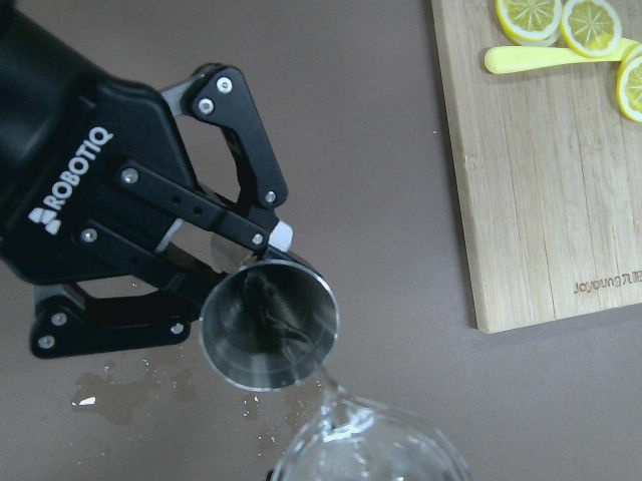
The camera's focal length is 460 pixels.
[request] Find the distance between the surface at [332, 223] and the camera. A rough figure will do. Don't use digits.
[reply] thirty-eight centimetres
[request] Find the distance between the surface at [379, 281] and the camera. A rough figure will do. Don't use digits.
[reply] thirty-nine centimetres
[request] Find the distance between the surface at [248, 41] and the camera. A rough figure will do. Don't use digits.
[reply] thirty-seven centimetres
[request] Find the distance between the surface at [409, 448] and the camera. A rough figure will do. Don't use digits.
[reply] twenty-six centimetres
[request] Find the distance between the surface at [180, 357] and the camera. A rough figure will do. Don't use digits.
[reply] thirty-six centimetres
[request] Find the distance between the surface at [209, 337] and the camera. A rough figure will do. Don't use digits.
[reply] sixteen centimetres
